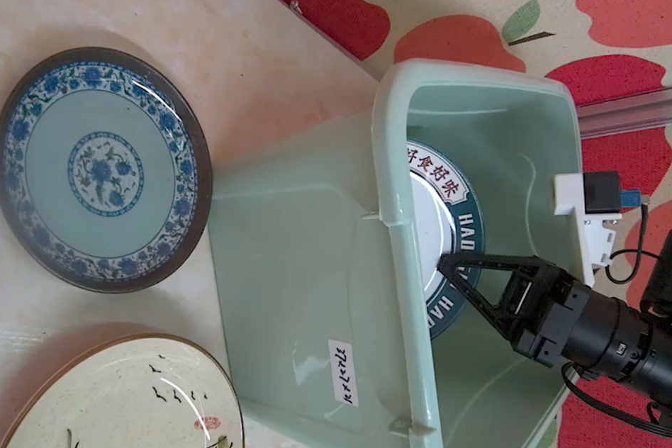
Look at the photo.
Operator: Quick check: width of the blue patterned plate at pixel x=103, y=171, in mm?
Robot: 148 millimetres
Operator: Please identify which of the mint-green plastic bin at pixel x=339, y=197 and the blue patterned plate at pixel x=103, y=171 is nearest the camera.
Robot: the mint-green plastic bin
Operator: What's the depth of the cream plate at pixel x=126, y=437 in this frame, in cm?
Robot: 32.7 centimetres
